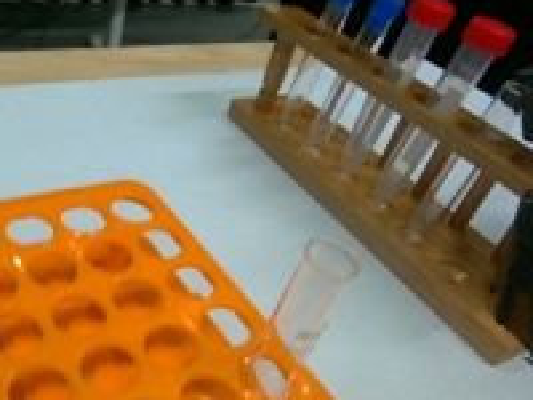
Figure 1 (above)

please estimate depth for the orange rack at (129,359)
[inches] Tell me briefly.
About 7.0 inches from the camera.
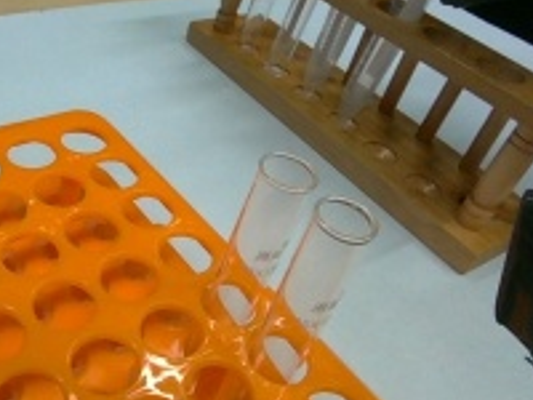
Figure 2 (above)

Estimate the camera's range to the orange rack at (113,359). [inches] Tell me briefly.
6.2 inches, roughly.
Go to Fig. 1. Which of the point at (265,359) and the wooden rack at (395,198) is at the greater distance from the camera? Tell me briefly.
The wooden rack at (395,198) is further away.
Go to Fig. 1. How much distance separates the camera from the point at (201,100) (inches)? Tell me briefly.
The point at (201,100) sits about 17.6 inches away.
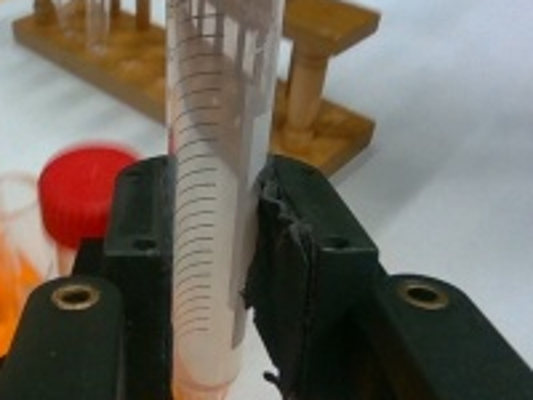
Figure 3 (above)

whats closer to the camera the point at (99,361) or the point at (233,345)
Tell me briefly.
The point at (99,361) is closest.
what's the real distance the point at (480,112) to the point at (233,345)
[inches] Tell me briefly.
My estimate is 11.8 inches.
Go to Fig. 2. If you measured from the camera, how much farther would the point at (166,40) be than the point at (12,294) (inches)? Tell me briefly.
The point at (166,40) is 9.6 inches farther back.
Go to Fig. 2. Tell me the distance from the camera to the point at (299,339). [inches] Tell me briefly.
Approximately 6.2 inches.
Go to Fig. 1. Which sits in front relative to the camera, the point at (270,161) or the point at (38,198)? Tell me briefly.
The point at (38,198), it seems.
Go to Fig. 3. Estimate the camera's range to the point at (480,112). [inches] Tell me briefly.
It's about 14.4 inches away.
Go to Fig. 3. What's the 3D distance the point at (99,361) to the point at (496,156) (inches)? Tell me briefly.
Close to 12.2 inches.
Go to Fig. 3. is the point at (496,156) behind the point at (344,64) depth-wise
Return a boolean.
False
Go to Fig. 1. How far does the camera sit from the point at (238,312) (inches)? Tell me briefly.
Roughly 8.3 inches from the viewpoint.
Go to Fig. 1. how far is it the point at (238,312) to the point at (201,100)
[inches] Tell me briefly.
~10.5 inches
